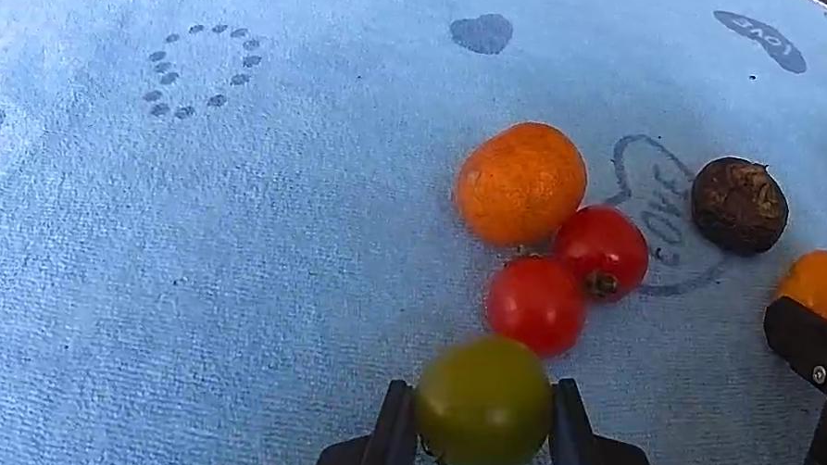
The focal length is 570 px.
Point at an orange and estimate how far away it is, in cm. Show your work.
Location: (521, 185)
Endpoints: (464, 222), (577, 151)
Apparent size = √((577 - 464)² + (222 - 151)²) = 133 px
Actual size ≈ 3.9 cm
Depth = focal length × actual size / apparent size = 570 × 3.9 / 133 = 16.7 cm
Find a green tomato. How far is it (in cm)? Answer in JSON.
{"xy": [485, 394], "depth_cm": 10.9}
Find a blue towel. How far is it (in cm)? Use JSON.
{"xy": [135, 239], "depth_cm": 14.7}
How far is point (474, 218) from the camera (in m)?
0.164
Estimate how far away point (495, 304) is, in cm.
14.8
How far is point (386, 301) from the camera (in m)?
0.156
